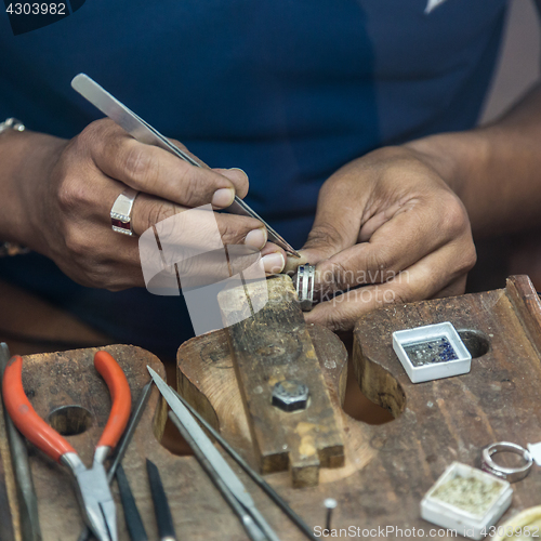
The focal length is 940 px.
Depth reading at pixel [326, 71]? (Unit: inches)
24.9 in
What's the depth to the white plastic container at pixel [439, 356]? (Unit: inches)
18.2 in
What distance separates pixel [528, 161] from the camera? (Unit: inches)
27.1 in
